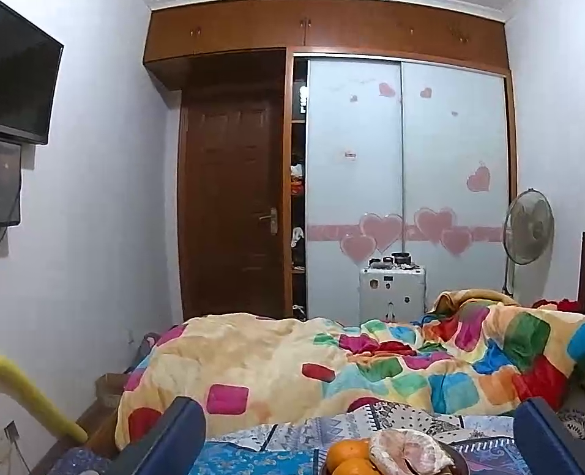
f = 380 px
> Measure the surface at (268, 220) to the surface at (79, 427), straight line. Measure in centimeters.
roughly 200.9 centimeters
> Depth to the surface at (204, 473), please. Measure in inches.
roughly 17.7 inches
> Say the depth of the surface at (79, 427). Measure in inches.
roughly 52.2 inches
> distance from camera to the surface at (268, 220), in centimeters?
roughly 292.5 centimeters
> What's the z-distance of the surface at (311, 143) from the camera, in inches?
roughly 92.3 inches
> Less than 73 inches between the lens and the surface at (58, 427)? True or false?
true
